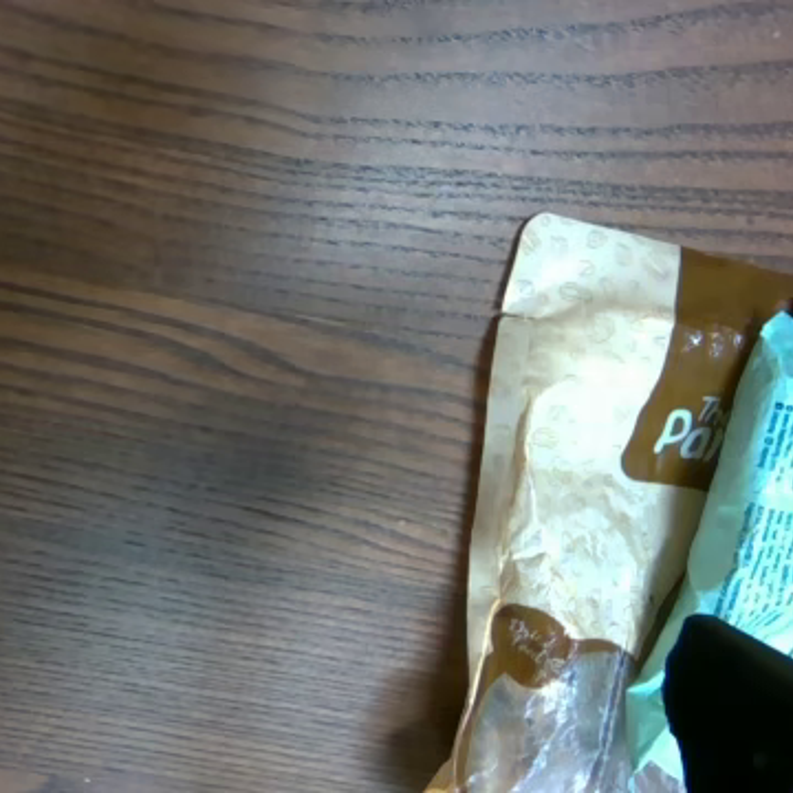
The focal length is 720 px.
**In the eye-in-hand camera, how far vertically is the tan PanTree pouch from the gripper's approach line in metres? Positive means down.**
-0.009

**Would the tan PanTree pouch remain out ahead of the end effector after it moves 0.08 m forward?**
Yes

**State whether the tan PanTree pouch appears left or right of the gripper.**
right

